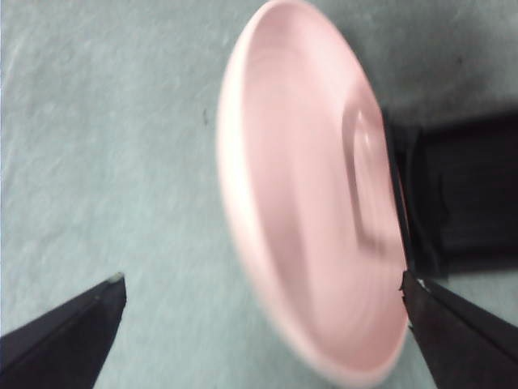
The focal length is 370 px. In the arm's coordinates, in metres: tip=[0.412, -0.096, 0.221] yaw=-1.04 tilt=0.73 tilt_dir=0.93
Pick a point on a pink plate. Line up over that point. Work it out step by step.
Pink plate: pixel (303, 160)
Going straight down, the gripper lands at: (326, 294)
Gap right in the image ~ -0.010 m
Gap up in the image ~ 0.084 m
Image right, in the arm's axes = (cos(yaw), sin(yaw)) = (cos(-1.04), sin(-1.04)) = (0.506, -0.862)
Image up, in the arm's axes = (-sin(yaw), cos(yaw)) = (0.862, 0.506)
Move = gap right * image right + gap up * image up = -0.010 * (0.506, -0.862) + 0.084 * (0.862, 0.506) = (0.067, 0.051) m
Target = tip + move = (0.412, -0.096) + (0.067, 0.051) = (0.479, -0.045) m
Distance to move = sqrt(0.067**2 + 0.051**2) = 0.084 m
Lined up already (within 0.02 m)? 0.084 >= 0.02, so no
